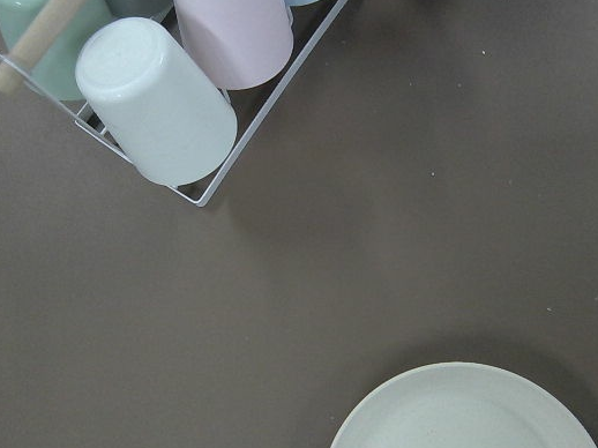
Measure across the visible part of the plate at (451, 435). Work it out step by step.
Actual span ≈ 17.5 cm
Edges: (336, 436), (589, 436)
Apparent span = 589 - 336 = 253 px
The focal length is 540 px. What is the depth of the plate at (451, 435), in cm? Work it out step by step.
Depth = focal length * actual span / apparent span = 540 * 17.5 / 253 = 37.4 cm
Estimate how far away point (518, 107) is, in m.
0.433
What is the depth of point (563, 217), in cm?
41.5
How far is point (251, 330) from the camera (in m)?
0.422
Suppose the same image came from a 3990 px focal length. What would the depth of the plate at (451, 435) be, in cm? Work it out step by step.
Depth = focal length * actual span / apparent span = 3990 * 17.5 / 253 = 276.0 cm
